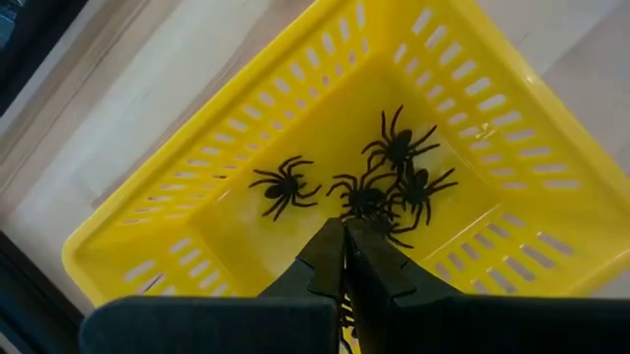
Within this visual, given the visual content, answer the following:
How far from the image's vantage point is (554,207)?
11.0cm

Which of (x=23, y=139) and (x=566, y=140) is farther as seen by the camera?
(x=23, y=139)

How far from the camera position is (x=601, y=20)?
0.131 m

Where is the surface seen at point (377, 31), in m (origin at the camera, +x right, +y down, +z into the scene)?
(0.023, -0.057, 0.121)

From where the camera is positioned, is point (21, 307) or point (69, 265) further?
point (21, 307)

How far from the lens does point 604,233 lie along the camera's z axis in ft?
0.301

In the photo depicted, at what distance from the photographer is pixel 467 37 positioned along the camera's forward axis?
91mm

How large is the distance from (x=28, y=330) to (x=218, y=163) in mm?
140

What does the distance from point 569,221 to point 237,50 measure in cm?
15.0

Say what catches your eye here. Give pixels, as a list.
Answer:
- yellow mesh plastic basket [492,108]

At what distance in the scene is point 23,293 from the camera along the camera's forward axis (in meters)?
0.164

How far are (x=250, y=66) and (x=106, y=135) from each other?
11.4 centimetres

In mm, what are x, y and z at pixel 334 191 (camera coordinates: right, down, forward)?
(8, 5, 149)

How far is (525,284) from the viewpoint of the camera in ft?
0.342

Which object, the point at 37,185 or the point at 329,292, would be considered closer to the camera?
the point at 329,292

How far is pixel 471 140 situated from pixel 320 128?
0.064 metres

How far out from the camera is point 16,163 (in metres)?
0.173

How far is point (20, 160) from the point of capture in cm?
17.3
